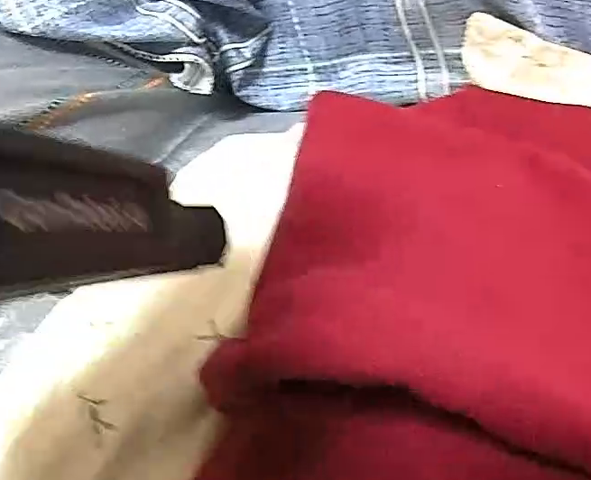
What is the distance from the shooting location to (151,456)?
138 mm

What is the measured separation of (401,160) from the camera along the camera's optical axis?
19.2 centimetres

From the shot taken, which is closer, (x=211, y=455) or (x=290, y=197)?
(x=211, y=455)

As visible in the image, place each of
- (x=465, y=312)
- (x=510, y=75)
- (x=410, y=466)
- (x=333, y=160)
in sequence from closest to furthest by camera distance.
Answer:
(x=410, y=466)
(x=465, y=312)
(x=333, y=160)
(x=510, y=75)

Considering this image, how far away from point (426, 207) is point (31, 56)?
24.6 cm

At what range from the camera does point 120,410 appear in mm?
155

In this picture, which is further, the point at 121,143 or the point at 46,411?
the point at 121,143

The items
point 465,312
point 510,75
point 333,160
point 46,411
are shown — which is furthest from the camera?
point 510,75

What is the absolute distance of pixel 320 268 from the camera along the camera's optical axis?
0.503 ft

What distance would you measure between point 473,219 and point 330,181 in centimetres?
4.9

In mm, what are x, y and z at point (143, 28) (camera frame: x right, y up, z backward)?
(-83, 133, -315)

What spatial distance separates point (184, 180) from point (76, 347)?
4.73 inches

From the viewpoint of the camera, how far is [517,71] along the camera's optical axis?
27.9 centimetres

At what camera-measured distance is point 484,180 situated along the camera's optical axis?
18.2cm

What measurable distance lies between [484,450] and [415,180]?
9.7 cm

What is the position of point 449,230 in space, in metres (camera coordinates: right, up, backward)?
(0.045, 0.005, -0.159)

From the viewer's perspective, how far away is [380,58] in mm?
332

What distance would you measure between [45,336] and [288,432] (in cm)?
12.5

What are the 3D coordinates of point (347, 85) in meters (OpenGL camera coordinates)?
(0.036, 0.097, -0.340)

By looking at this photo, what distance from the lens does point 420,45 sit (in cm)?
31.3

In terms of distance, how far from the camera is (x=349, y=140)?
20.4 cm

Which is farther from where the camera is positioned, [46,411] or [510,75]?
[510,75]

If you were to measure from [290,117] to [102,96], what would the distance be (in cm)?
11.5
